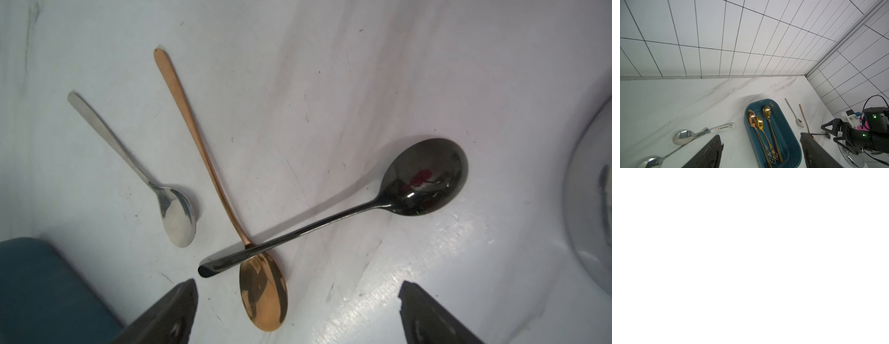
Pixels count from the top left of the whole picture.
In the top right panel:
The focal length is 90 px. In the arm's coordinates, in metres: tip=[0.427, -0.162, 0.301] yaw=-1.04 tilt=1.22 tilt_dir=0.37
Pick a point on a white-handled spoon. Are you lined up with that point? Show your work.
White-handled spoon: at (721, 127)
Where the gripper would land if it went straight down: (723, 161)
Offset right in the picture: about -0.028 m
Offset up in the picture: about 0.091 m
Picture right, in the arm's axes = (cos(yaw), sin(yaw)) = (cos(-1.04), sin(-1.04)) = (0.506, -0.862)
Picture up, in the arm's axes = (-sin(yaw), cos(yaw)) = (0.862, 0.506)
Move = offset right * picture right + offset up * picture up = -0.028 * (0.506, -0.862) + 0.091 * (0.862, 0.506) = (0.064, 0.070) m
Goal = tip + move = (0.427, -0.162) + (0.064, 0.070) = (0.491, -0.092) m
Distance to move = sqrt(0.064^2 + 0.070^2) = 0.095 m
Lined up (within 0.02 m)? 0.095 >= 0.02, so no
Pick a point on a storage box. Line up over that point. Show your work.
Storage box: at (790, 131)
Where the gripper would land if it went straight down: (723, 161)
Offset right in the picture: about 0.225 m
Offset up in the picture: about 0.089 m
Picture right, in the arm's axes = (cos(yaw), sin(yaw)) = (cos(-1.04), sin(-1.04)) = (0.506, -0.862)
Picture up, in the arm's axes = (-sin(yaw), cos(yaw)) = (0.862, 0.506)
Move = offset right * picture right + offset up * picture up = 0.225 * (0.506, -0.862) + 0.089 * (0.862, 0.506) = (0.191, -0.149) m
Goal = tip + move = (0.427, -0.162) + (0.191, -0.149) = (0.618, -0.311) m
Distance to move = sqrt(0.191^2 + (-0.149)^2) = 0.242 m
Already lined up (within 0.02 m)? 0.242 >= 0.02, so no
